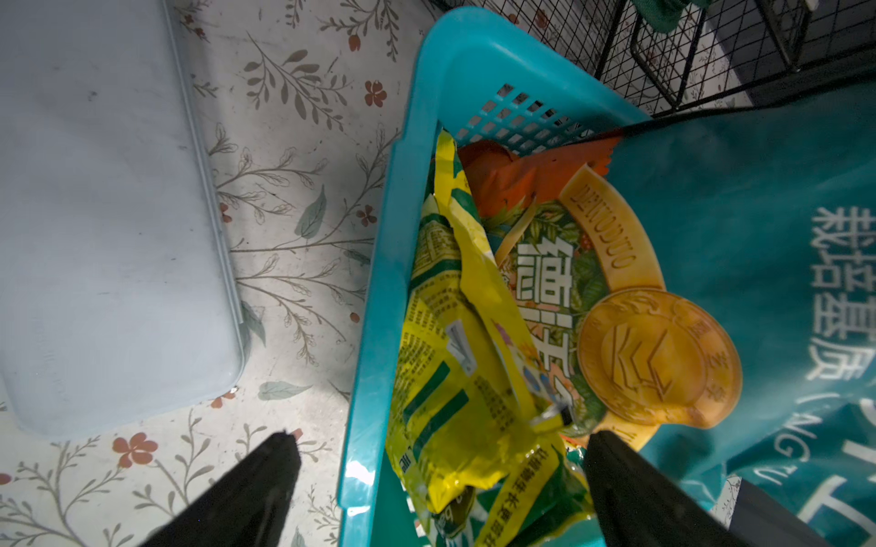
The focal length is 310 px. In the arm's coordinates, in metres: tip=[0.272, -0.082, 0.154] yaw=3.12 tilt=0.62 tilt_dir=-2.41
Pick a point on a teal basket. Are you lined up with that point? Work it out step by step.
Teal basket: pixel (494, 88)
Spot straight below the gripper: (397, 396)
Error right in the image ≈ 0.059 m
Error up in the image ≈ 0.134 m
Image right, in the arm's axes = (cos(yaw), sin(yaw)) = (cos(3.12), sin(3.12)) = (-1.000, 0.022)
Image up, in the arm's axes = (-sin(yaw), cos(yaw)) = (-0.022, -1.000)
Move = error right × image right + error up × image up = 0.059 × (-1.000, 0.022) + 0.134 × (-0.022, -1.000) = (-0.062, -0.133) m
Goal = tip + move = (0.272, -0.082) + (-0.062, -0.133) = (0.210, -0.215) m
Distance to move = √((-0.062)² + (-0.133)²) = 0.147 m
Lined up (within 0.02 m)? 0.147 ≥ 0.02, so no
